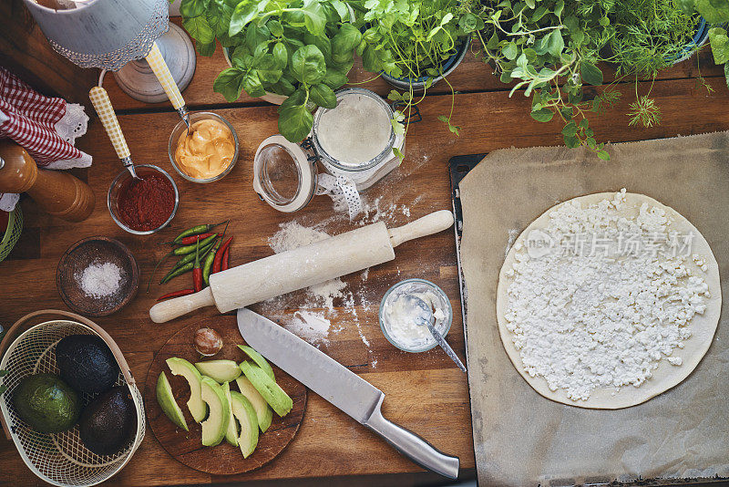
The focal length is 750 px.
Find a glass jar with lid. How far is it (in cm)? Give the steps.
Position in the image: (330, 153)
Endpoints: (257, 191), (394, 115)
Size in the image = sqrt((394 - 257)**2 + (191 - 115)**2) = 157 px
Real size ~ 19.7 cm
Distance from the camera = focal length * real size / size in the image = 750 * 19.7 / 157 = 94.1 cm
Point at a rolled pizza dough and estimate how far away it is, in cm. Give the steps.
Position in the image: (664, 367)
Endpoints: (498, 327), (719, 302)
Size in the image = sqrt((719 - 498)**2 + (327 - 302)**2) = 222 px
Real size ~ 28.3 cm
Distance from the camera = focal length * real size / size in the image = 750 * 28.3 / 222 = 95.6 cm
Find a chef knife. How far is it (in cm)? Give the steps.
Position in the image: (338, 388)
Endpoints: (238, 314), (456, 476)
Size in the image = sqrt((456 - 238)**2 + (476 - 314)**2) = 272 px
Real size ~ 35.0 cm
Distance from the camera = focal length * real size / size in the image = 750 * 35.0 / 272 = 96.5 cm
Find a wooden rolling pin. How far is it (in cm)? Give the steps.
Position in the image: (300, 267)
Endpoints: (149, 316), (450, 218)
Size in the image = sqrt((450 - 149)**2 + (316 - 218)**2) = 317 px
Real size ~ 40.6 cm
Distance from the camera = focal length * real size / size in the image = 750 * 40.6 / 317 = 96.1 cm
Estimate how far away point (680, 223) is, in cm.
96.3
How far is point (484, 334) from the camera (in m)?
0.977
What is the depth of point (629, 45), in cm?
88.8
